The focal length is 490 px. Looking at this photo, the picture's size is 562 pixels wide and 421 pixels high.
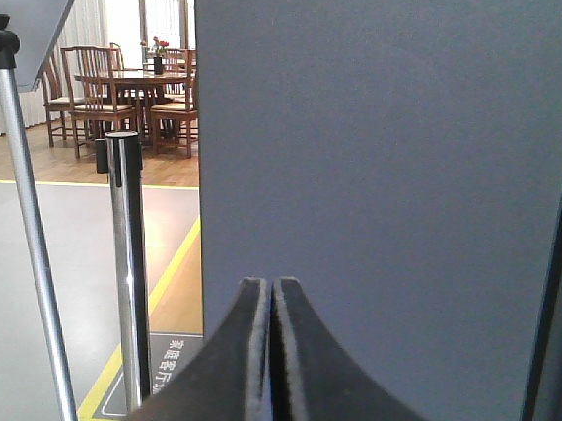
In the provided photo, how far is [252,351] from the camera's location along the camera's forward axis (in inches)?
3.35

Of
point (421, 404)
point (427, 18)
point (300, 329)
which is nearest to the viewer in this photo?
point (300, 329)

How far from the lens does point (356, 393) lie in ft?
0.239

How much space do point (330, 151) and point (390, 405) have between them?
0.426 m

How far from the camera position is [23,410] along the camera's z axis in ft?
4.819

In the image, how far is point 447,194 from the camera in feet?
1.602

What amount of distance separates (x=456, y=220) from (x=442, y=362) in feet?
0.536

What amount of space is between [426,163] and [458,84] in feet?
0.258

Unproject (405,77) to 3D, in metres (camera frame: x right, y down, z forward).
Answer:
(0.116, -0.125, 0.456)

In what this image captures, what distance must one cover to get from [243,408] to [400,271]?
0.471 meters

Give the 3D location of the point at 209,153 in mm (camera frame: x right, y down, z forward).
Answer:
(-73, -59, 494)

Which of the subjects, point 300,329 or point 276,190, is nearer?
point 300,329

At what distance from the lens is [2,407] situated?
1476mm

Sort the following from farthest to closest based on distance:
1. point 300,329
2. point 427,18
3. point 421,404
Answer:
point 421,404 > point 427,18 > point 300,329

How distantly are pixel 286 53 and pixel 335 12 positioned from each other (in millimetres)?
57

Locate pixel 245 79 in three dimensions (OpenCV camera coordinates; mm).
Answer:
(-35, -127, 468)

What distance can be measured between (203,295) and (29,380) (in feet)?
4.481

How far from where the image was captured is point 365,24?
444 mm

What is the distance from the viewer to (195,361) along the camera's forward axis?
8.1 centimetres

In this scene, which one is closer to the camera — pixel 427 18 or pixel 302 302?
pixel 302 302

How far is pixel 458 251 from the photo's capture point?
505 mm

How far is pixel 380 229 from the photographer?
0.507m

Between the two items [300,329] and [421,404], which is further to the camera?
[421,404]
